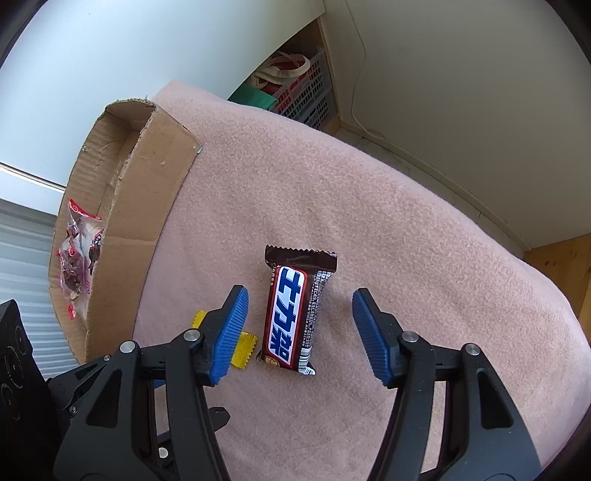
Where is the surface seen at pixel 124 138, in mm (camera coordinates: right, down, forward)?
(-227, -125, 216)

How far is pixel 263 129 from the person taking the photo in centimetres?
15.8

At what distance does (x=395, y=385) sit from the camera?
6.1cm

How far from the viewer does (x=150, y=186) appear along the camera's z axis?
0.469 feet

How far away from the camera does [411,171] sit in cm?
73.0

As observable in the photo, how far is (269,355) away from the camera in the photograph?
0.373ft

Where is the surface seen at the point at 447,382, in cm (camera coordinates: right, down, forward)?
(6.0, 5.9, 6.2)

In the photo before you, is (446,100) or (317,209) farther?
(446,100)

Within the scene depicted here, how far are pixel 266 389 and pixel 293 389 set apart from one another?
20 mm

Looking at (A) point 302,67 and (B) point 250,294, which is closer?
(B) point 250,294

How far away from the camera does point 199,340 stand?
7.1cm

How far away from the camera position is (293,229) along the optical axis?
14.0 centimetres

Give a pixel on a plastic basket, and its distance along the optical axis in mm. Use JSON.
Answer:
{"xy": [299, 89], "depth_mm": 522}

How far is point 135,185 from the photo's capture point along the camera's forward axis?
0.129 m

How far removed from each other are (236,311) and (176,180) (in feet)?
0.421

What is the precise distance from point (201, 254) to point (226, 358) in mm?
97

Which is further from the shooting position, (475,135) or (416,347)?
(475,135)

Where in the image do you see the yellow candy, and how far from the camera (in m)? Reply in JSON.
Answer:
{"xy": [242, 350], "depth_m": 0.134}

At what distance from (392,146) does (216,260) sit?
75.2 cm
